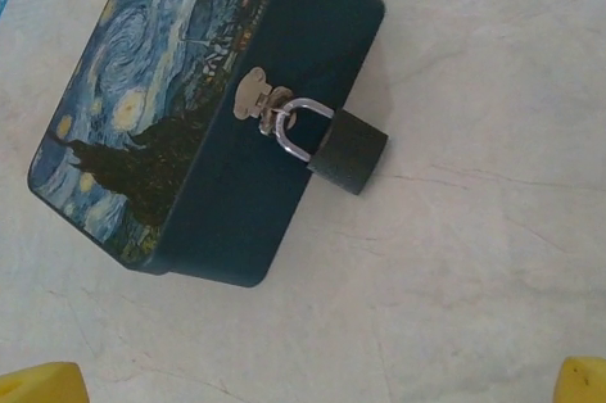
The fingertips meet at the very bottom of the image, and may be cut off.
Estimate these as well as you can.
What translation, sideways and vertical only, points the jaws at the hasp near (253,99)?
Left by 3cm, then up by 2cm
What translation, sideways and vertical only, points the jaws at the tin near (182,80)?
Left by 6cm, then up by 2cm
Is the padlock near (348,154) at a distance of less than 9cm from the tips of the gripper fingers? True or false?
False
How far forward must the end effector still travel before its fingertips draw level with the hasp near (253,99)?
14cm
